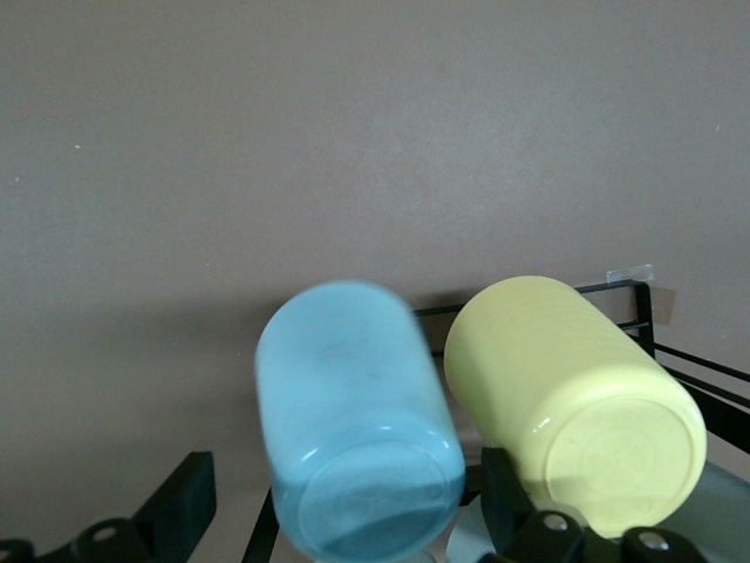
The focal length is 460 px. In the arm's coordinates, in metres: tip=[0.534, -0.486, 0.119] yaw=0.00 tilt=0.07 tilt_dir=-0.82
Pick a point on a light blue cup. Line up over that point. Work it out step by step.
Light blue cup: at (363, 448)
Going straight down, the gripper lands at: (350, 458)
Offset right in the image ≈ 0.005 m
Offset up in the image ≈ 0.018 m
Image right, in the arm's axes = (cos(yaw), sin(yaw)) = (cos(0.00), sin(0.00)) = (1.000, 0.000)
Image up, in the arm's axes = (-sin(yaw), cos(yaw)) = (0.000, 1.000)
Move = offset right × image right + offset up × image up = 0.005 × (1.000, 0.000) + 0.018 × (0.000, 1.000) = (0.005, 0.018) m
New position = tip + move = (0.534, -0.486) + (0.005, 0.018) = (0.539, -0.468) m
Distance to move = √(0.005² + 0.018²) = 0.019 m
Lined up before the move (within 0.02 m)? 0.019 < 0.02, so yes
